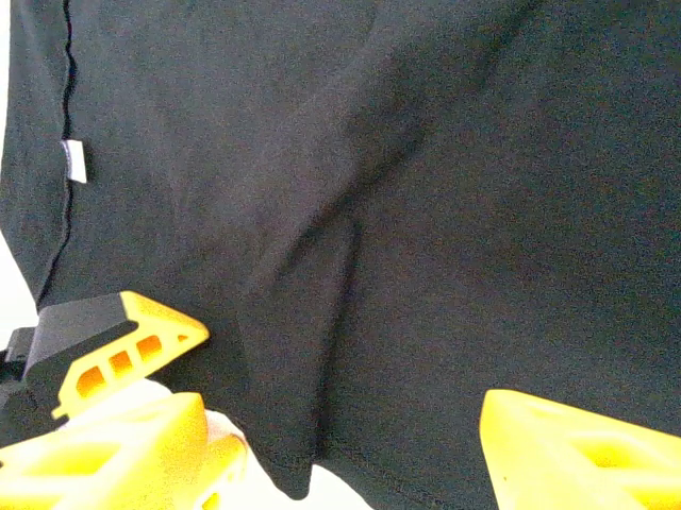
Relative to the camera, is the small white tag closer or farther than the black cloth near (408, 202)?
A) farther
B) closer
A
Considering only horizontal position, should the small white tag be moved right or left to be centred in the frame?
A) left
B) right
B
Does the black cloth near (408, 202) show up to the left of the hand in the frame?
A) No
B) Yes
A
